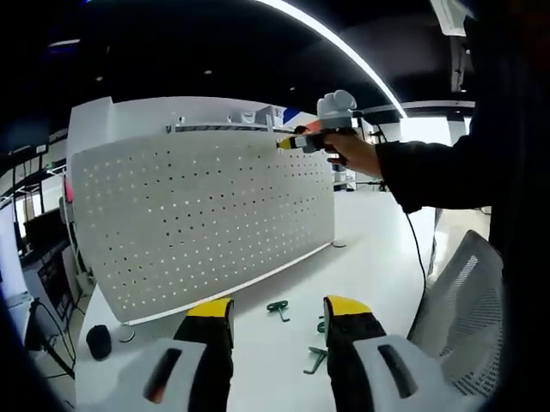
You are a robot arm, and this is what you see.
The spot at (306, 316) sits 306 mm from the camera.
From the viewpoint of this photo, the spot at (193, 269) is 343 mm away.
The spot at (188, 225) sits 329 mm from the camera.
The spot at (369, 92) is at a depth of 3111 mm.
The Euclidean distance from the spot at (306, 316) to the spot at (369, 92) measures 4603 mm.
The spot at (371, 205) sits 1165 mm from the camera.
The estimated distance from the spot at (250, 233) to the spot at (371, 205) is 1048 mm.
